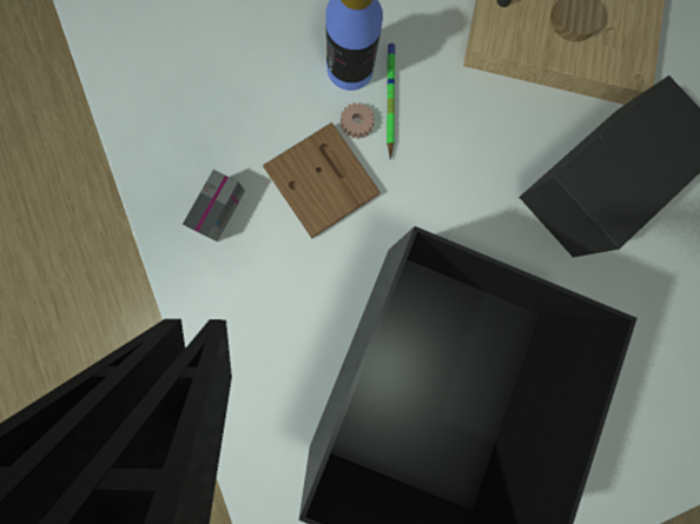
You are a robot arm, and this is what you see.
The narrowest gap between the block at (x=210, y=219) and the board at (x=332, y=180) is 3.0 cm.
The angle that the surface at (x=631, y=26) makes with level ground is 0°.
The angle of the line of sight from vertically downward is 6°.
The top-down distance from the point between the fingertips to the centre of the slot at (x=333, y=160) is 16.2 cm.
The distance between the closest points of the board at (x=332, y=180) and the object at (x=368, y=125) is 0.7 cm.
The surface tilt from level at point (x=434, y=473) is 0°.
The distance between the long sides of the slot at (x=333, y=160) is 1.1 cm.
